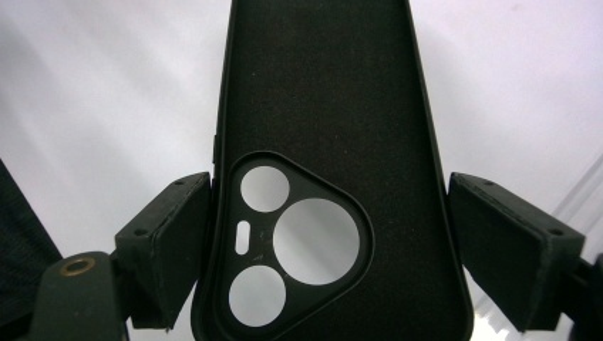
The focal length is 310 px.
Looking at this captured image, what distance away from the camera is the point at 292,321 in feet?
0.261

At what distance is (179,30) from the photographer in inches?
8.72

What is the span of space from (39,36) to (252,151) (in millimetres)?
236

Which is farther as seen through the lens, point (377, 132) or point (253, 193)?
point (253, 193)

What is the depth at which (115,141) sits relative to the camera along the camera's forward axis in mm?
197

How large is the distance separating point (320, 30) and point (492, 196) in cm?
9.2

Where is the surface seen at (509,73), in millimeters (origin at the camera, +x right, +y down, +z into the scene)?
(139, -65, 204)

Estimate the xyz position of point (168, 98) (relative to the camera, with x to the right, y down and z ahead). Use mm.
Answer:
(-88, -48, 205)

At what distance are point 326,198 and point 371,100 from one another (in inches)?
1.53

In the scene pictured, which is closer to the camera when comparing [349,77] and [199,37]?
[349,77]

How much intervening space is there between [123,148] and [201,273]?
0.151 meters

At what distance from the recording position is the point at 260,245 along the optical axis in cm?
8.7

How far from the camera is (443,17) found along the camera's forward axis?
219 mm

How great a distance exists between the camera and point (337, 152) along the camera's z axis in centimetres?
9.7

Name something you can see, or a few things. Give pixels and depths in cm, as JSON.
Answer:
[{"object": "case", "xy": [334, 164], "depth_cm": 9.6}]

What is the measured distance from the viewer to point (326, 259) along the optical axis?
0.173m

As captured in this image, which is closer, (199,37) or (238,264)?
(238,264)

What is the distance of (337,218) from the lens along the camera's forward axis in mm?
179
